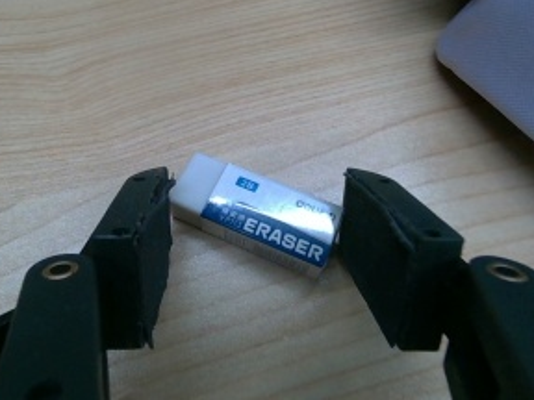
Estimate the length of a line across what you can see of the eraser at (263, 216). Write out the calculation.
Actual size ≈ 3.7 cm
Endpoints: (178, 183), (332, 244)
Size in pixels = √((332 − 178)² + (244 − 183)²) = 166 px
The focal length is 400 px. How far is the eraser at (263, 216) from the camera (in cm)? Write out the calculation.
Distance from the camera = focal length × actual size / size in pixels = 400 × 3.7 / 166 = 8.9 cm
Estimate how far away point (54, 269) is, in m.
0.065
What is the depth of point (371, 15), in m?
0.156
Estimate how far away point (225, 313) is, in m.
0.100
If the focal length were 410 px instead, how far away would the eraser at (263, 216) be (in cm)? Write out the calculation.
Distance from the camera = focal length × actual size / size in pixels = 410 × 3.7 / 166 = 9.1 cm
